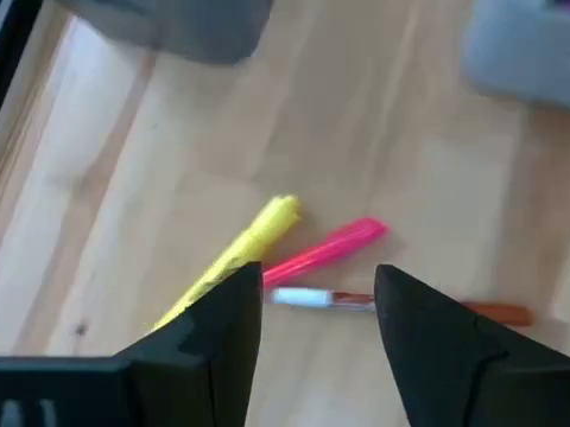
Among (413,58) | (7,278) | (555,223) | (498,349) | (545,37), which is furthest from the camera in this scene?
(7,278)

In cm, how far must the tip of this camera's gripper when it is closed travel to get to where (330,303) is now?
10.7

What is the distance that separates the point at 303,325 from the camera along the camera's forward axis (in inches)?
8.54

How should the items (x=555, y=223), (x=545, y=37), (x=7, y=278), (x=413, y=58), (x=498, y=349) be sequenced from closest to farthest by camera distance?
(x=498, y=349), (x=545, y=37), (x=555, y=223), (x=413, y=58), (x=7, y=278)

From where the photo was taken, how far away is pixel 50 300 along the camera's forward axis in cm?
24.3

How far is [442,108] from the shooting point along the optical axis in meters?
0.22

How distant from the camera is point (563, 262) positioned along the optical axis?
200 millimetres

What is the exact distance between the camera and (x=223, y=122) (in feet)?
0.78

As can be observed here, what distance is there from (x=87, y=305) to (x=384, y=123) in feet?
0.69

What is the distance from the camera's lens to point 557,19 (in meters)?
0.14

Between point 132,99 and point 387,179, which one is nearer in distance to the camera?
point 387,179

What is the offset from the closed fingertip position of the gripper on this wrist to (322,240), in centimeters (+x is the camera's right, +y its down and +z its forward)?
(1.0, -0.5, 11.2)

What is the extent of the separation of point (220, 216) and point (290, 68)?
10.0 centimetres

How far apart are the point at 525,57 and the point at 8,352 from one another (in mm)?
332

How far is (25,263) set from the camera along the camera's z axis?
0.815 feet

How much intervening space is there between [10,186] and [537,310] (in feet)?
1.08

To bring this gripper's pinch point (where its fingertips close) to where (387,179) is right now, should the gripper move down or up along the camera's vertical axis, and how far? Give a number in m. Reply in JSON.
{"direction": "up", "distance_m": 0.040}

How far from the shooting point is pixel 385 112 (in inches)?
8.83

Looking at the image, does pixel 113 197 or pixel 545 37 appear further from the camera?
pixel 113 197

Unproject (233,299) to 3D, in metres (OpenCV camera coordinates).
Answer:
(-0.011, 0.018, 0.079)

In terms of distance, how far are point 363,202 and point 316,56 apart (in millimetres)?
94

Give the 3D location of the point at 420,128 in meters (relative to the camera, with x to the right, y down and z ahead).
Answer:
(0.078, -0.049, 0.220)

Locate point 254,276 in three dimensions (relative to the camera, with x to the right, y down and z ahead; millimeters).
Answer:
(-7, 16, 94)

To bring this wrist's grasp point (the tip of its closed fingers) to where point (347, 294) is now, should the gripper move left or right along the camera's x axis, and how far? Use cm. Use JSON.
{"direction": "right", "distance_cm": 2.3}

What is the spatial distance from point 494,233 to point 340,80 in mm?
124

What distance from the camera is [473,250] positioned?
8.19 inches

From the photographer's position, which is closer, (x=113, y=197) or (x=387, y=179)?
(x=387, y=179)
